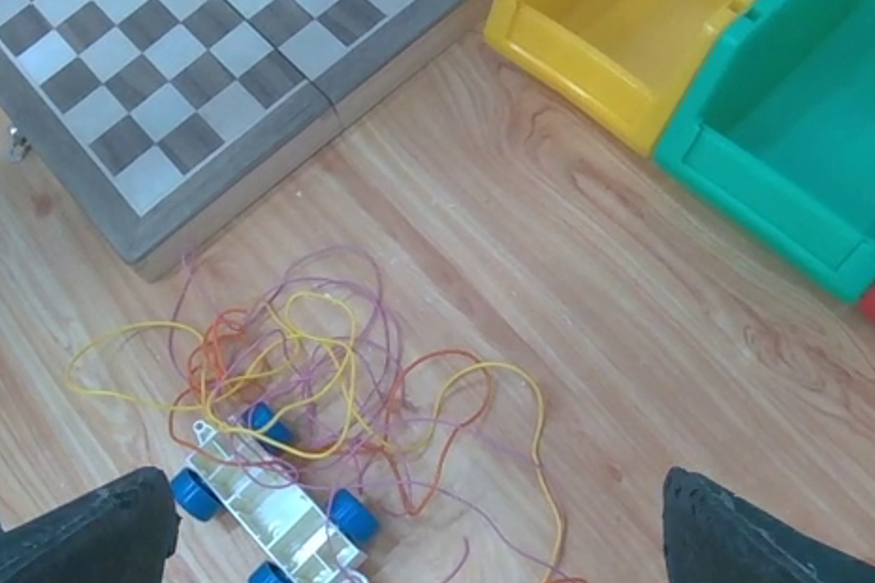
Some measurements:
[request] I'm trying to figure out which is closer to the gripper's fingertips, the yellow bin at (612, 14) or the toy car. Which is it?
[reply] toy car
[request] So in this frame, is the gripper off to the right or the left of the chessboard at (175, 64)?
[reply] right
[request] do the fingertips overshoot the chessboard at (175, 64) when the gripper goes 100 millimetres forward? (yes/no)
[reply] No.
